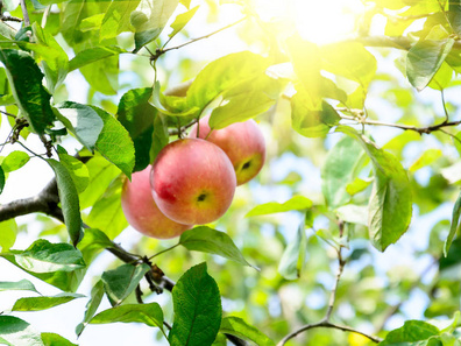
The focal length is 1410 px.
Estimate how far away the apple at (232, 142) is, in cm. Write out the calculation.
Endpoints: (203, 117), (258, 173)
Actual span ≈ 6.8 cm
Span in the image = √((258 − 203)² + (173 − 117)²) = 78 px
Depth = focal length × actual span ÷ span in the image = 1410 × 6.8 ÷ 78 = 122.9 cm
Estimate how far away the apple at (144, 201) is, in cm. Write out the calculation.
Endpoints: (132, 173), (174, 237)
Actual span ≈ 6.4 cm
Span in the image = √((174 − 132)² + (237 − 173)²) = 77 px
Depth = focal length × actual span ÷ span in the image = 1410 × 6.4 ÷ 77 = 117.2 cm
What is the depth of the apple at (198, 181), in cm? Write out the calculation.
Endpoints: (193, 138), (193, 225)
Actual span ≈ 7.0 cm
Span in the image = 225 − 138 = 87 px
Depth = focal length × actual span ÷ span in the image = 1410 × 7.0 ÷ 87 = 113.4 cm
